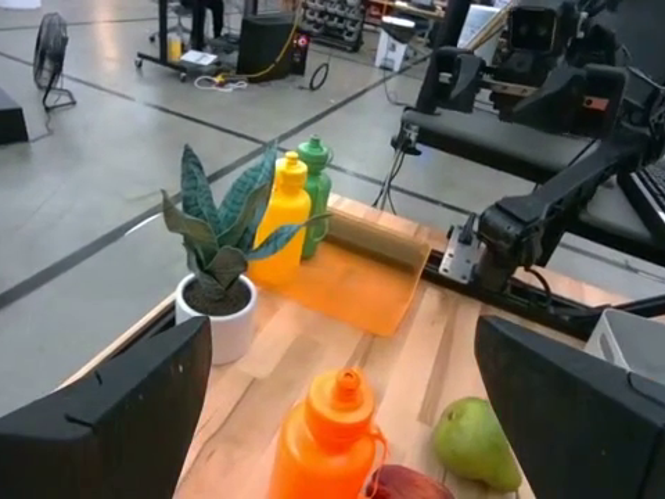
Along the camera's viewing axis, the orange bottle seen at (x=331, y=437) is 0.295 m out.
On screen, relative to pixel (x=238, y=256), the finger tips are lower.
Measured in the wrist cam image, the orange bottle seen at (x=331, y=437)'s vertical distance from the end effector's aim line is 0.159 m down.
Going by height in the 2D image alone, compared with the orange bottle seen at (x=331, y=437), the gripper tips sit higher.
